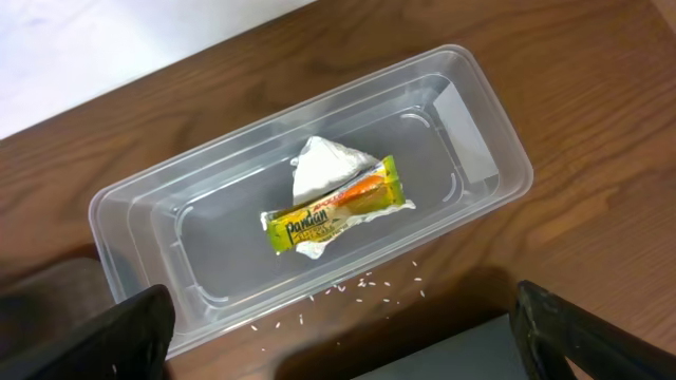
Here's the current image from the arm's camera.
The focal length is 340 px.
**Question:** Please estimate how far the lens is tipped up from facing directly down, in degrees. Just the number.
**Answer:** 8

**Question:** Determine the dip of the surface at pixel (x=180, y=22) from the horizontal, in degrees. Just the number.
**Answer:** 89

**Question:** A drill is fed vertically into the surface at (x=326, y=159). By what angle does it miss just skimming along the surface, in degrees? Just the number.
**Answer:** 72

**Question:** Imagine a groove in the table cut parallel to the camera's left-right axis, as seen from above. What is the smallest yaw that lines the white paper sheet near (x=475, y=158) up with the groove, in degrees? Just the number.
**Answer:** 59

